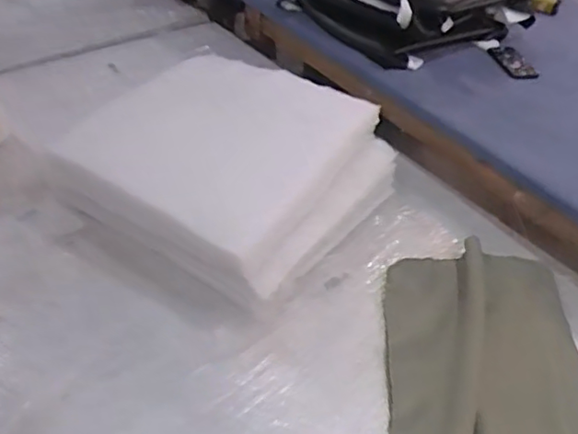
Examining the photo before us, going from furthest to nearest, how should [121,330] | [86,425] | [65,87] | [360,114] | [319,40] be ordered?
[319,40] → [65,87] → [360,114] → [121,330] → [86,425]

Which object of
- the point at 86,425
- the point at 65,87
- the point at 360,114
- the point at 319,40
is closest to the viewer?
the point at 86,425

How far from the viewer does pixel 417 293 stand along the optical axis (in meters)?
1.154

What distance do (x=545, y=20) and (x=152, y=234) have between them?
54.67 inches

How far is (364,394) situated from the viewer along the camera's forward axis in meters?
1.000

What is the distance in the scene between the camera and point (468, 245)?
1.214 meters

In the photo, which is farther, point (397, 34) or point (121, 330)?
point (397, 34)

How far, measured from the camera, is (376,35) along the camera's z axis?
5.220 feet

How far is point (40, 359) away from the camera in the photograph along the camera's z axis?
3.265 ft

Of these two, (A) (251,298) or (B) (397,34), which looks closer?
(A) (251,298)

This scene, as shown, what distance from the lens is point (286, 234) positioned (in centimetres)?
112.1

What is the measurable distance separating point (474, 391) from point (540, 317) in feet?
0.775

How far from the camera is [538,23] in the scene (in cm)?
175.6

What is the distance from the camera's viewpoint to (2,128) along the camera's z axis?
50.55 inches

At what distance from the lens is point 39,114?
1.542 metres

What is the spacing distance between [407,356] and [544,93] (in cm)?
82.9

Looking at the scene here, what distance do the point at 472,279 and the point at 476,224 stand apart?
22.0 cm

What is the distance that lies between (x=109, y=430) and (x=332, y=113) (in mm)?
791

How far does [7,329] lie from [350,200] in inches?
26.70

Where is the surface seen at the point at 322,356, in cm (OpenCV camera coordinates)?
(5.8, 24.2, 104.7)

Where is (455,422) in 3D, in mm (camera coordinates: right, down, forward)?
(261, 323, 947)

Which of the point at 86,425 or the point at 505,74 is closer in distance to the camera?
the point at 86,425

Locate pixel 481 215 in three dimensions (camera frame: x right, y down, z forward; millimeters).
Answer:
(439, -3, 1374)
